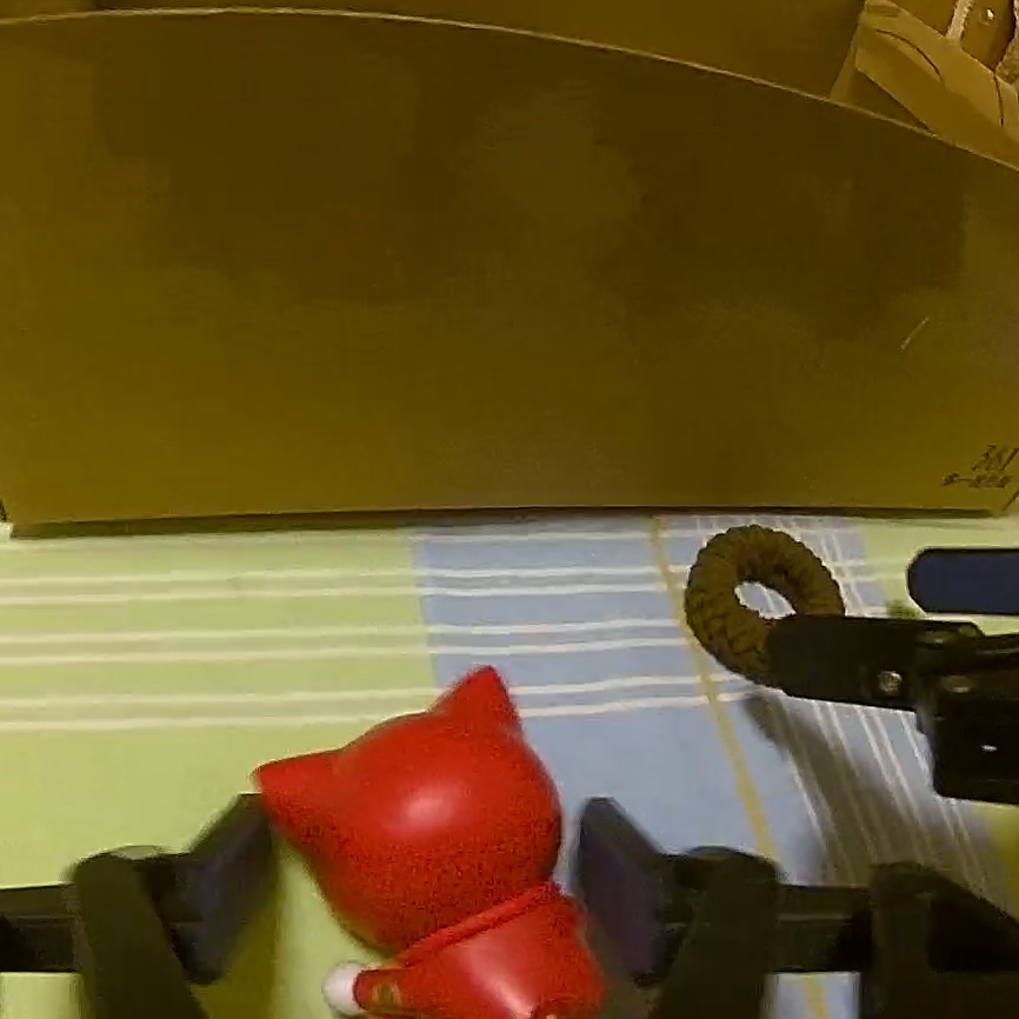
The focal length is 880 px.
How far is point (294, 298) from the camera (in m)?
0.162
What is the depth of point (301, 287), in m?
0.160
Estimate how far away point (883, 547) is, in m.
0.258
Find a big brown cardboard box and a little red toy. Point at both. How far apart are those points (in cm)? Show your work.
Big brown cardboard box: pixel (319, 187), depth ~ 14.2 cm
Little red toy: pixel (430, 830), depth ~ 12.8 cm
Gap in the image plane ~ 10.9 cm
Depth gap = 14.2 - 12.8 = 1.4 cm
Total distance = sqrt(gap in the image plane**2 + depth gap**2) = sqrt(10.9**2 + 1.4**2) = 11.0 cm
